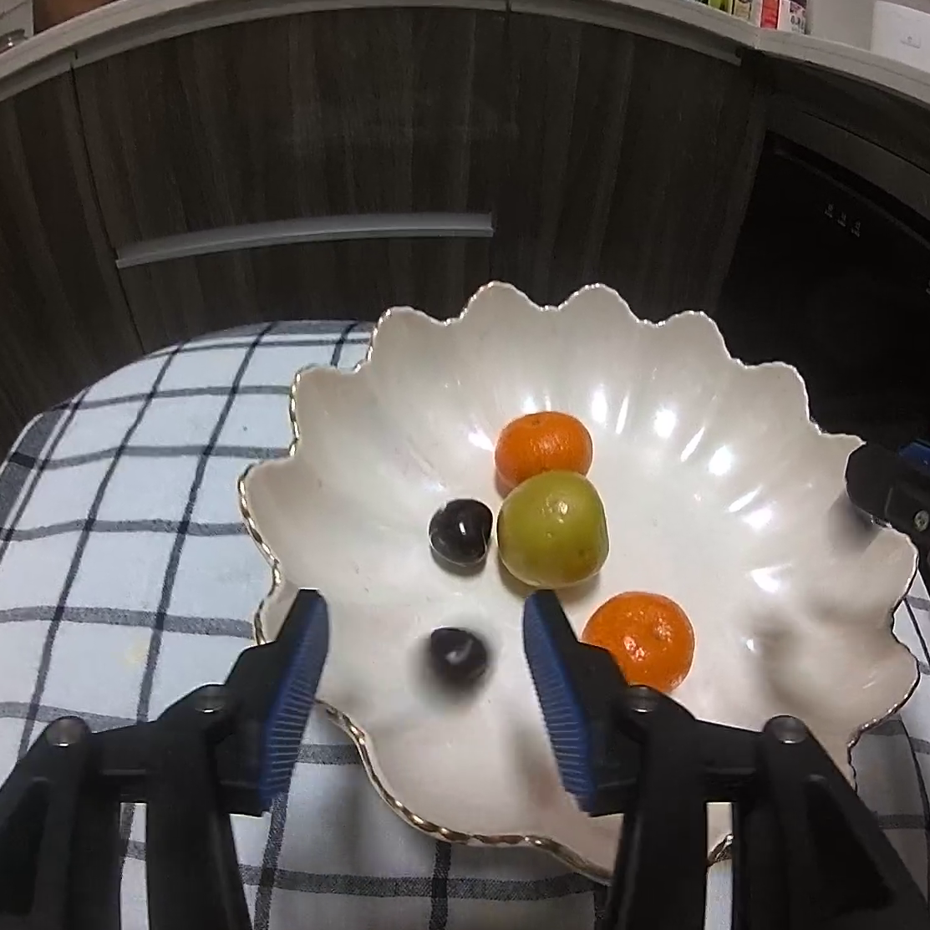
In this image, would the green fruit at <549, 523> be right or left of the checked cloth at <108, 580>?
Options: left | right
right
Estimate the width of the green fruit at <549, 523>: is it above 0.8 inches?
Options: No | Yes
Yes
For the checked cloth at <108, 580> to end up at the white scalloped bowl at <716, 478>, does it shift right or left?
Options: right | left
right
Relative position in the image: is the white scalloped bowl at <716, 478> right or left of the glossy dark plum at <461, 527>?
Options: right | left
right
